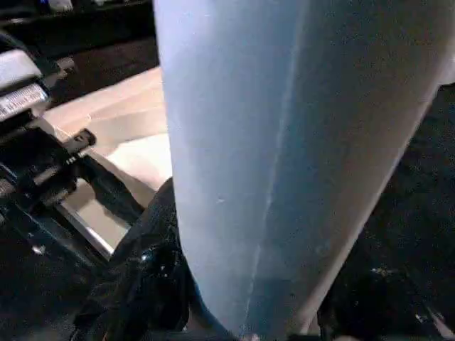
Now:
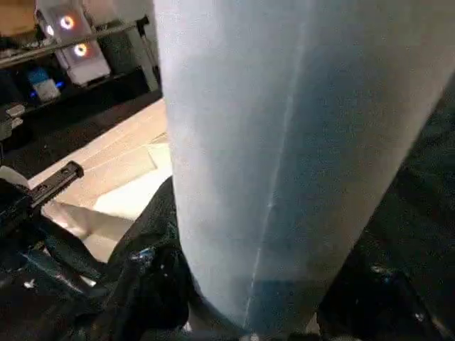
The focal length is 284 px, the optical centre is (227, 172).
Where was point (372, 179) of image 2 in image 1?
on the gripper
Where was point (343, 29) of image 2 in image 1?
out of view
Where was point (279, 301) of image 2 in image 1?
on the gripper
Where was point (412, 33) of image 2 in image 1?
out of view
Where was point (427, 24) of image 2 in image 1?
out of view
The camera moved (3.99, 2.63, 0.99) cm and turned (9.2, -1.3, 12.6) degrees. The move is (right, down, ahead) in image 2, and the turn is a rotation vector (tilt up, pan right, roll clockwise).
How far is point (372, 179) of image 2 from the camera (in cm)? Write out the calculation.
In image 1: it moves with the camera, so can't triangulate
Depth ≈ 5.1 cm
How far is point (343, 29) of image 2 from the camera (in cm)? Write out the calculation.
In image 1: out of view, so can't triangulate
Depth ≈ 3.5 cm
